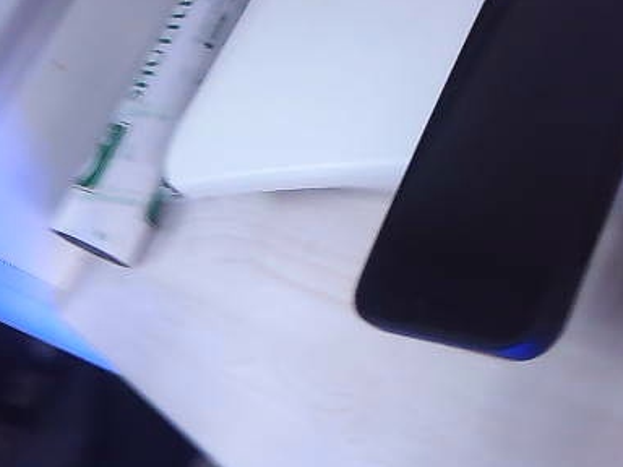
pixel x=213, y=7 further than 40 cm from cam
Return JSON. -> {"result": true}
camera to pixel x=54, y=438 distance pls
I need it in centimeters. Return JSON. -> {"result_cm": 143.3}
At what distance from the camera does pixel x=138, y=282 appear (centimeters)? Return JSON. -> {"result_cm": 59.4}
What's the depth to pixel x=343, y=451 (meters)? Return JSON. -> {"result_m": 0.319}
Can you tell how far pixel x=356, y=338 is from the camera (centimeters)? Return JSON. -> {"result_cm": 35.2}
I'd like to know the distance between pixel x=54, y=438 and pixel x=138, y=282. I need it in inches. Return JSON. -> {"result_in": 38.8}
